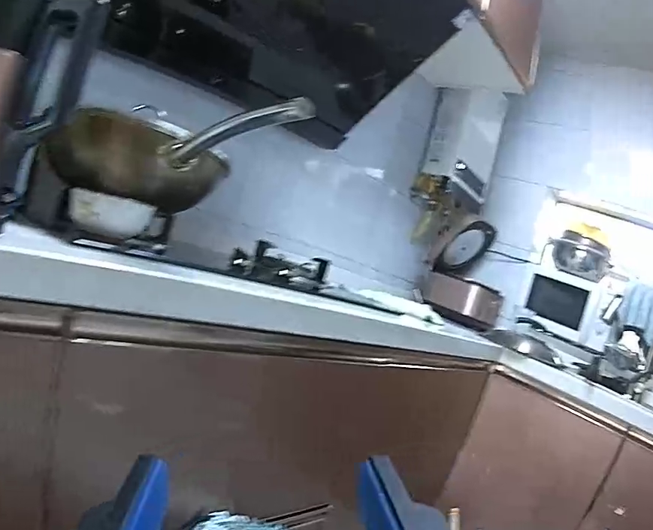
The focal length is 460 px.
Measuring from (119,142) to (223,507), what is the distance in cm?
55.0

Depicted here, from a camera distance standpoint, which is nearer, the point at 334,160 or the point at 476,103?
the point at 334,160

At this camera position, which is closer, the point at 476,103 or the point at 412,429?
the point at 412,429

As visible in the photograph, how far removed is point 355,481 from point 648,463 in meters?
0.803

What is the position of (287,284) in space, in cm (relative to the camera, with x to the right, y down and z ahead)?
(-6.2, 3.1, 73.1)

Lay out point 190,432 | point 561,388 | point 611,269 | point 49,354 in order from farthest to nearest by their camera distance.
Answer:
point 611,269, point 561,388, point 190,432, point 49,354

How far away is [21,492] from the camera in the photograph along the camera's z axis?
14.72 inches

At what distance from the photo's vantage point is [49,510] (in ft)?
1.324

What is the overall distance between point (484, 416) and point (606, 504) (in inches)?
18.04

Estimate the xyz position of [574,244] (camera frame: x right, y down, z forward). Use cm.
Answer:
(99.4, -11.9, 166.6)

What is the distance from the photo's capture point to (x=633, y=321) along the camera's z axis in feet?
4.231

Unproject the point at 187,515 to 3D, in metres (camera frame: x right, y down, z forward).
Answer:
(-0.193, 0.353, 0.563)

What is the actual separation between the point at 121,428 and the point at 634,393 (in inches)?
60.11

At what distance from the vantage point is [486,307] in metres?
1.657

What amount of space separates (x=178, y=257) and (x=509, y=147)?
176.6 cm

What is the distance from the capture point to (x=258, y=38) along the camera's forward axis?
916mm

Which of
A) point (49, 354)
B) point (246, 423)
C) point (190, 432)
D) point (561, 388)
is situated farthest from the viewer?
point (561, 388)

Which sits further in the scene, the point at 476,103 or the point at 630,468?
the point at 476,103

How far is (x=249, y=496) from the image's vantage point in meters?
0.647

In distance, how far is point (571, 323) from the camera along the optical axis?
159.4 cm

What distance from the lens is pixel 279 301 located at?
1.914 feet

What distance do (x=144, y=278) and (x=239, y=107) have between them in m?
0.804

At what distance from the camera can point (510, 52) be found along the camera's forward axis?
1262 millimetres
